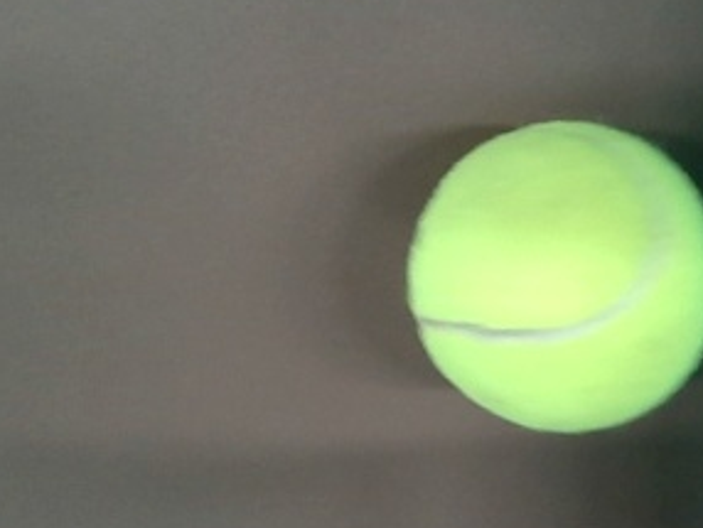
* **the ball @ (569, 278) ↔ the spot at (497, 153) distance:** 1.4 inches
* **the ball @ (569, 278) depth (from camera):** 7.0 inches
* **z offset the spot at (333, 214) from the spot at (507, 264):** 2.4 inches
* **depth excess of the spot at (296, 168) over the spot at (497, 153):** 1.6 inches
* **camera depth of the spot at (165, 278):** 9.9 inches
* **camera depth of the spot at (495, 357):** 7.3 inches
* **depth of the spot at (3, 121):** 9.5 inches
